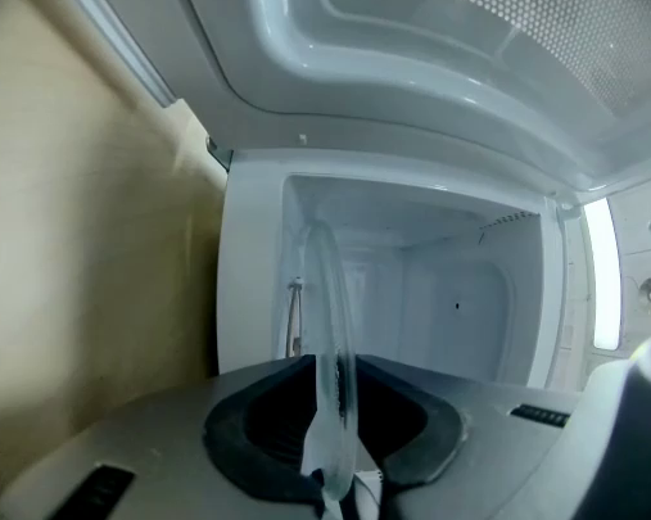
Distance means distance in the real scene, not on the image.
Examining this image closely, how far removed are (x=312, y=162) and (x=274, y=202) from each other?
3.4 cm

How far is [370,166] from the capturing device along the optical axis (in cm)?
11.3

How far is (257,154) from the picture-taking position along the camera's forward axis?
0.366 ft

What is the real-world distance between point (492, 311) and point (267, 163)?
26.8 centimetres

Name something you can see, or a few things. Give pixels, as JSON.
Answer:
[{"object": "glass plate", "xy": [330, 347]}]

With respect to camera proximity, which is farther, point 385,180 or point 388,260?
point 388,260

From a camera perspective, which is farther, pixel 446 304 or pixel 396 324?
pixel 396 324

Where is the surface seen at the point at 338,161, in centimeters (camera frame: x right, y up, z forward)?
(0.8, 6.1, 11.2)

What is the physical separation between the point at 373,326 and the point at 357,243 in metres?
0.159

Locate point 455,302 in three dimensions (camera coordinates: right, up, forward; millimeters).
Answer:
(185, -60, 243)

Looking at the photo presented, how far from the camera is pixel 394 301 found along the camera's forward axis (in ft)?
1.129

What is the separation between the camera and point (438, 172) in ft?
0.373

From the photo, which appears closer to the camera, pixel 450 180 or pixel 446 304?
pixel 450 180

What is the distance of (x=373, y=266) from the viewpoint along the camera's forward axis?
0.335 meters

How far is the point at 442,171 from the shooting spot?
4.47 inches

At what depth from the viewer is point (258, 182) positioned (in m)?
0.111

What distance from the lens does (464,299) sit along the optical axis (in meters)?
0.227
